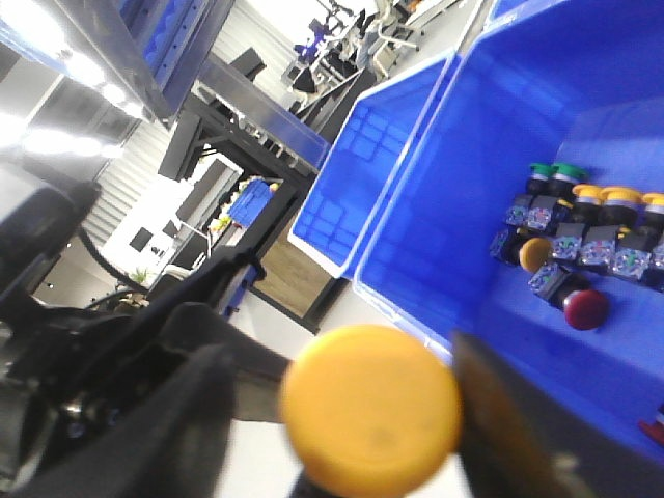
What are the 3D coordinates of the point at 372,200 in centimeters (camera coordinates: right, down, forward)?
(8.7, -7.2, 100.6)

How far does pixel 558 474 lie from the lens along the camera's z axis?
2.72 inches

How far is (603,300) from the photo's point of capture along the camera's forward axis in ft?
1.48

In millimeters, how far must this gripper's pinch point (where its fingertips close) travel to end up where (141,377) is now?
95

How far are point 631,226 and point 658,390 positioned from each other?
145 millimetres

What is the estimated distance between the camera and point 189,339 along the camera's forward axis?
0.580ft

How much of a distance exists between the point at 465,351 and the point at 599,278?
1.422 ft

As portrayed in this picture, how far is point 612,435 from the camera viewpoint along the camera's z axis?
38.0 cm

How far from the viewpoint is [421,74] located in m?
0.75

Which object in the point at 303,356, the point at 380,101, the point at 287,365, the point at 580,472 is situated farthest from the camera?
the point at 380,101

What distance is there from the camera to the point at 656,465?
67mm

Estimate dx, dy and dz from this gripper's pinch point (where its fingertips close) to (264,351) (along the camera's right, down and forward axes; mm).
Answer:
(-25, 7, 60)

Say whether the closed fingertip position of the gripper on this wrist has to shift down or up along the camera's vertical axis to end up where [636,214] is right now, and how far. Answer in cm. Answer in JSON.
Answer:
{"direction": "up", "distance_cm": 5.2}

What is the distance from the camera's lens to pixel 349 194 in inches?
39.34

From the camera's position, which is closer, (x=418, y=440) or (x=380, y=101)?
(x=418, y=440)

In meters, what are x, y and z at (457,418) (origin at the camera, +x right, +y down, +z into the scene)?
(0.026, 0.036, 0.103)

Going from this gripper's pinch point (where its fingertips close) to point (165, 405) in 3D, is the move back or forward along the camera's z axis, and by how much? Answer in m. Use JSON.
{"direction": "back", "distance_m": 0.030}

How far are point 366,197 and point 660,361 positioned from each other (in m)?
0.66

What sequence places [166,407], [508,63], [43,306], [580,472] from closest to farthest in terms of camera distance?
[580,472], [166,407], [43,306], [508,63]

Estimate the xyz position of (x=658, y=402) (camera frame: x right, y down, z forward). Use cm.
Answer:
(24.4, 12.2, 38.2)

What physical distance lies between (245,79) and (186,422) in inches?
37.43

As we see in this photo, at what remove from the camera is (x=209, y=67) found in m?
0.96

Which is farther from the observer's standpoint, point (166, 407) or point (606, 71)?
point (606, 71)

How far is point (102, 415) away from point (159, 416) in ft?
0.32

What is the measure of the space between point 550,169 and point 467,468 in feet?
1.72

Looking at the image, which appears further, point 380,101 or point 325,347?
point 380,101

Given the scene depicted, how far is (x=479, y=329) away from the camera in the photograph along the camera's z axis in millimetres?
601
